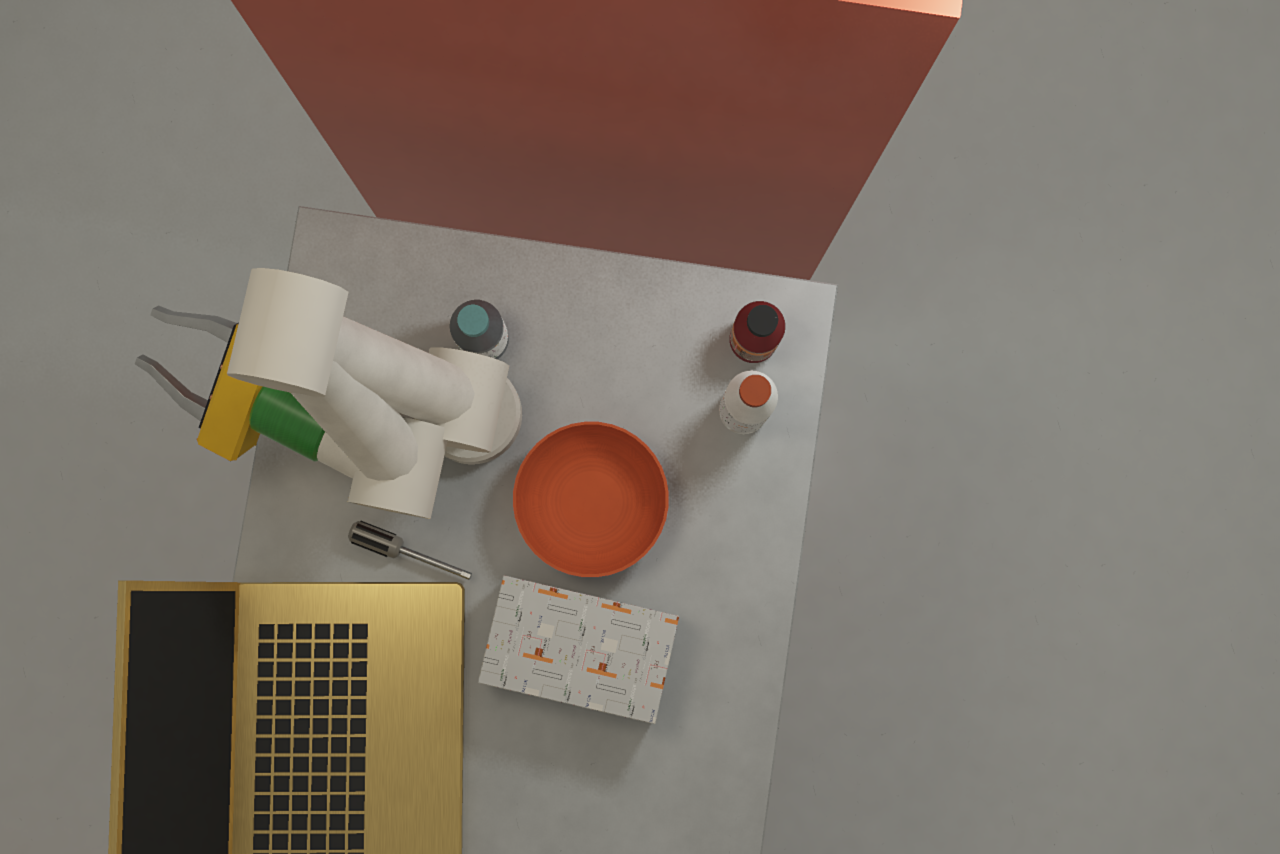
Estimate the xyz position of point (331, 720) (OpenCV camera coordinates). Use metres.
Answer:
(-0.312, 0.297, 1.516)

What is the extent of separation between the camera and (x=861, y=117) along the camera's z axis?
1363 mm

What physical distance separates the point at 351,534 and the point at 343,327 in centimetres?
36.1

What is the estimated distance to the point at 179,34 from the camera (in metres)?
2.563

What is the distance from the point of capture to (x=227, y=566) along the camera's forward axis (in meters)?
2.463

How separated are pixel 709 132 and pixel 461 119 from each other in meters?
0.266

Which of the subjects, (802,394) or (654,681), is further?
(802,394)

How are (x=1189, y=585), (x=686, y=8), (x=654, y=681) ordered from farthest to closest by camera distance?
1. (x=1189, y=585)
2. (x=654, y=681)
3. (x=686, y=8)

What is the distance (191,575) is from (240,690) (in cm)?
99.7

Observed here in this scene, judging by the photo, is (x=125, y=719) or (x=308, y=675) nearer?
(x=125, y=719)

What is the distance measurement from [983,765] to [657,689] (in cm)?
114.5

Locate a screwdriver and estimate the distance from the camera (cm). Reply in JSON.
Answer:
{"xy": [393, 546], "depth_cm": 152.6}

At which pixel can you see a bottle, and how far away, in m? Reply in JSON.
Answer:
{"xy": [748, 402], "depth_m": 1.413}

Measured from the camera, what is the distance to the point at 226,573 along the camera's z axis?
2461 mm

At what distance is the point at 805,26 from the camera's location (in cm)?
117.3

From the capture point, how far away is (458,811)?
1.508 metres

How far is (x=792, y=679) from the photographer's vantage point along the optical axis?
244.8 cm

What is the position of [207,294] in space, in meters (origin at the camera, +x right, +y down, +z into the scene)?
(-0.726, -0.222, 2.513)

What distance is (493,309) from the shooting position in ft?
4.907
